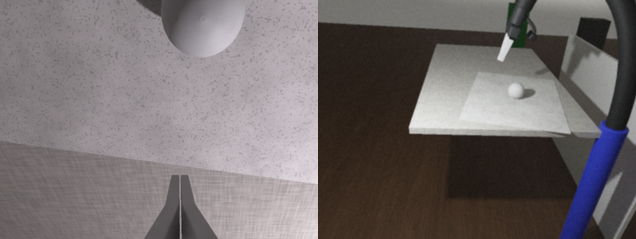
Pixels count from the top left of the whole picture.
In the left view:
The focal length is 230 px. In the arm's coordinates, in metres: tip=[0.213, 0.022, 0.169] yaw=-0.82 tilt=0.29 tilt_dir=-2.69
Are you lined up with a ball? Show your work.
Ball: at (202, 24)
Spot straight below the gripper: (190, 90)
Offset right in the picture: about 0.010 m
Offset up in the picture: about 0.074 m
Picture right, in the arm's axes = (cos(yaw), sin(yaw)) = (cos(-0.82), sin(-0.82)) = (0.682, -0.731)
Picture up, in the arm's axes = (-sin(yaw), cos(yaw)) = (0.731, 0.682)
Move = offset right * picture right + offset up * picture up = 0.010 * (0.682, -0.731) + 0.074 * (0.731, 0.682) = (0.061, 0.043) m
New position = tip + move = (0.213, 0.022) + (0.061, 0.043) = (0.274, 0.065) m
Length of the move = sqrt(0.061^2 + 0.043^2) = 0.075 m
Lined up (within 0.02 m)? 0.075 >= 0.02, so no
